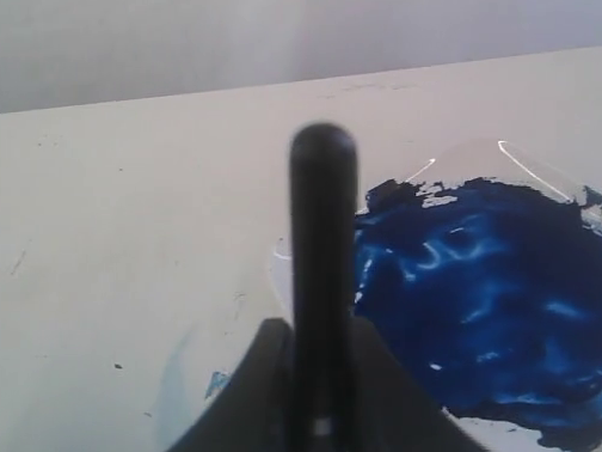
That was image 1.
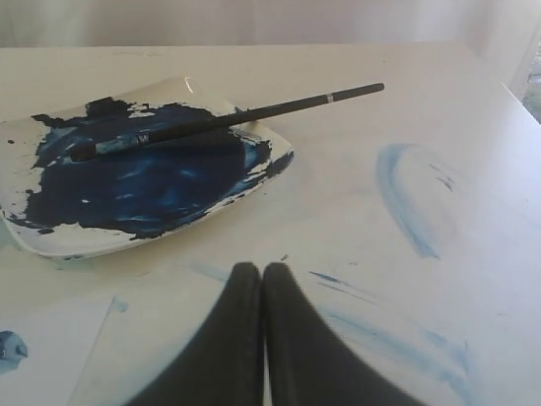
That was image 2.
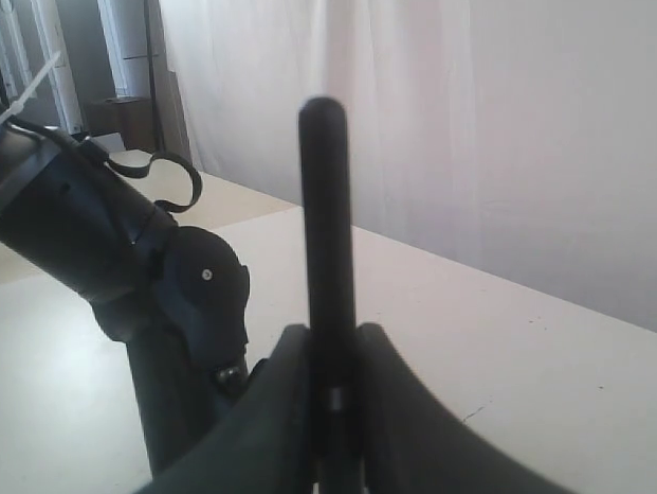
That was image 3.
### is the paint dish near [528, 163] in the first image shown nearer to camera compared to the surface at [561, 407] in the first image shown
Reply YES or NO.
NO.

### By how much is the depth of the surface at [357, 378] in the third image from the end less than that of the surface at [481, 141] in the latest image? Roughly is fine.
77 cm.

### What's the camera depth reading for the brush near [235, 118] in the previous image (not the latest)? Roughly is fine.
Approx. 48 cm.

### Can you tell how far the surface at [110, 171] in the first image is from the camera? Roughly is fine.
Approx. 60 cm.

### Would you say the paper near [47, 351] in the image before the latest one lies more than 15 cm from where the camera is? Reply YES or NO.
YES.

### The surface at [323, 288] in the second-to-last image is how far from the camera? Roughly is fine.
Approx. 33 cm.

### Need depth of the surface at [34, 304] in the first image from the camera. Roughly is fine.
Approx. 48 cm.

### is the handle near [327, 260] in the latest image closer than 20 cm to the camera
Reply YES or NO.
YES.

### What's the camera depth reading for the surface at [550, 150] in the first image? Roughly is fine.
Approx. 50 cm.

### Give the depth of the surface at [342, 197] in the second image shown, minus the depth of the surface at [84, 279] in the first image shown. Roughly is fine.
-8 cm.

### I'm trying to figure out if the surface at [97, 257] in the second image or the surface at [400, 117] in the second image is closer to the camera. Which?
The surface at [97, 257] in the second image.

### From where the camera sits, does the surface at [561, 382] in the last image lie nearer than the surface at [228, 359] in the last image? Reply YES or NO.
NO.

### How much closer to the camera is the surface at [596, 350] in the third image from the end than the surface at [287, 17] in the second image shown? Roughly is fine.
40 cm.

